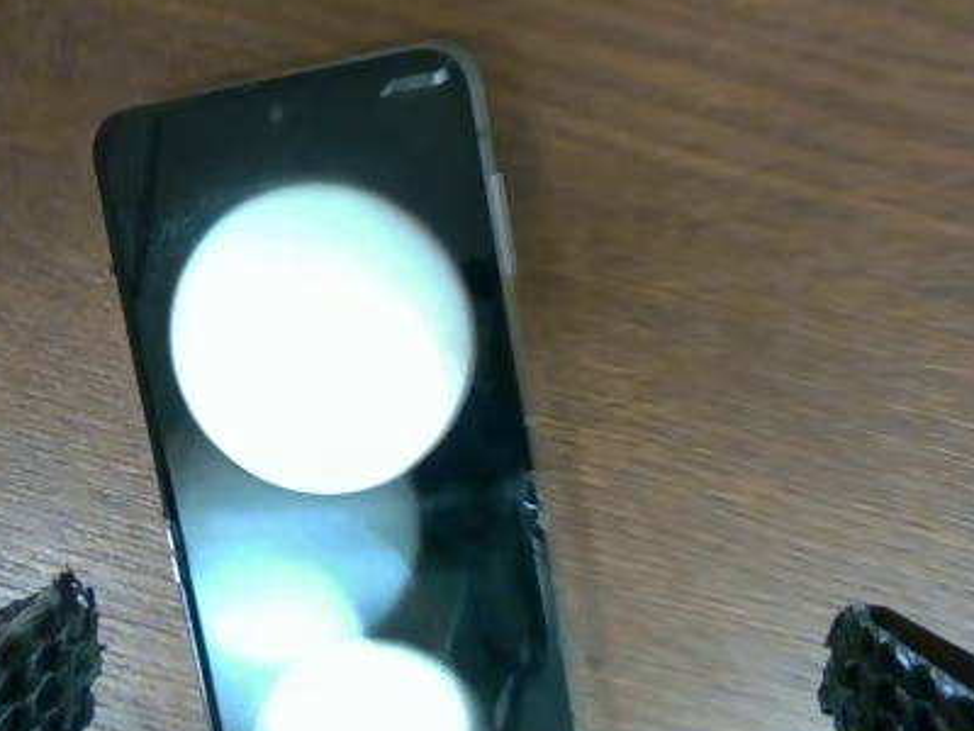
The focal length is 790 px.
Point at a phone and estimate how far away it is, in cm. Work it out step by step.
Pixel: (300, 188)
Edge pixels: (162, 482), (526, 416)
Size in pixels = √((526 - 162)² + (482 - 416)²) = 370 px
True size ≈ 7.0 cm
Distance = focal length · true size / size in pixels = 790 · 7.0 / 370 = 14.9 cm
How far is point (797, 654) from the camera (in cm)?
14.9
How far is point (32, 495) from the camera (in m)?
0.16
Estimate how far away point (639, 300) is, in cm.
14.6
